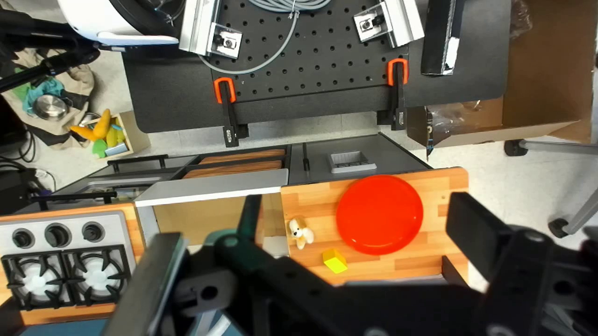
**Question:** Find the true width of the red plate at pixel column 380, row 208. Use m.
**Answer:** 0.181m

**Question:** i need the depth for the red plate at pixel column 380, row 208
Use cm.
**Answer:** 71.6cm

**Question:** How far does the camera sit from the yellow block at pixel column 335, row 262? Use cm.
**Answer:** 71.8cm

